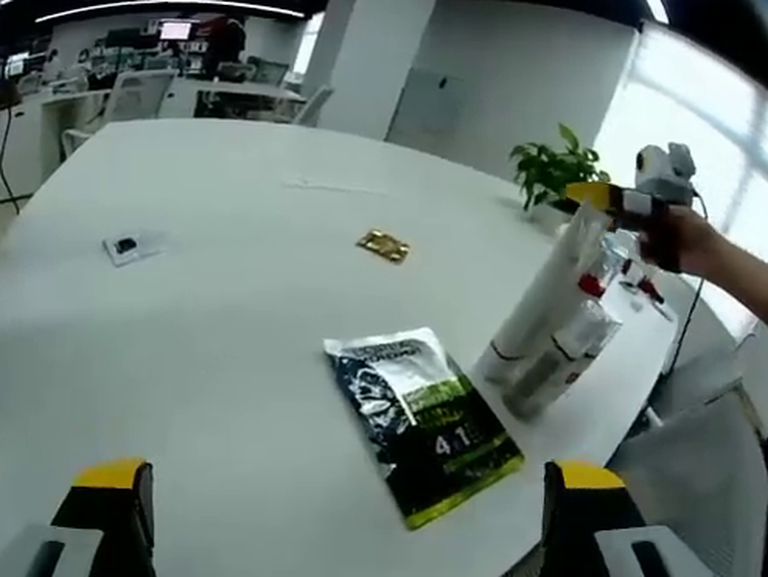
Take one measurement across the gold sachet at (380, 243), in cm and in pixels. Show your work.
Physical size ≈ 6.4 cm
Edges: (364, 235), (405, 256)
Apparent size = √((405 − 364)² + (256 − 235)²) = 46 px
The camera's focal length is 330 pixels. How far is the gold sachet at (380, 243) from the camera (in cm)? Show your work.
Depth = focal length × physical size / apparent size = 330 × 6.4 / 46 = 45.9 cm
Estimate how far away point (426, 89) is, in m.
2.91
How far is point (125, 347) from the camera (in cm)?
21.1
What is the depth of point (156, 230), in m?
0.33
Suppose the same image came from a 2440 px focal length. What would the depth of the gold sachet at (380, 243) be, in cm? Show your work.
Depth = focal length × physical size / apparent size = 2440 × 6.4 / 46 = 339.5 cm
